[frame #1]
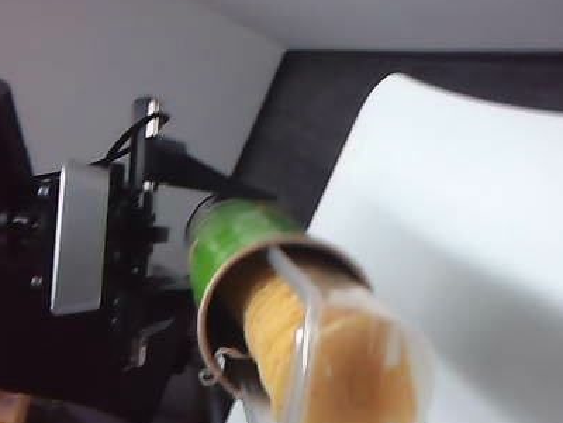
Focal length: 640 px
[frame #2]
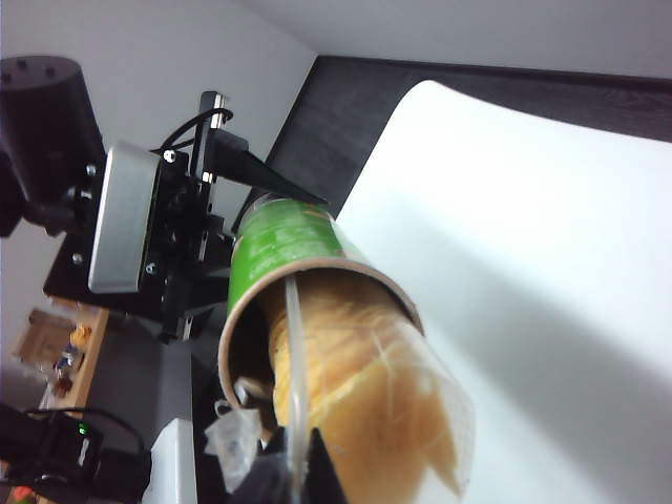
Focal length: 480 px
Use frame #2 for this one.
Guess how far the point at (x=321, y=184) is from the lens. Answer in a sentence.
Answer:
The depth at the point at (x=321, y=184) is 2.63 m.
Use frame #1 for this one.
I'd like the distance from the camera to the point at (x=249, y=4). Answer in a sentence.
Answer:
Looking through the camera, the point at (x=249, y=4) is about 2.73 m away.
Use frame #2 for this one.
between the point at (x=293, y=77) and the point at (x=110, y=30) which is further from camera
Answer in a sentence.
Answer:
Seen from the camera, of the point at (x=293, y=77) and the point at (x=110, y=30) the further one is the point at (x=293, y=77).
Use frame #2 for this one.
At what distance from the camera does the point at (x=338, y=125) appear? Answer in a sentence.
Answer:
From the lens, the point at (x=338, y=125) is about 2.74 m away.
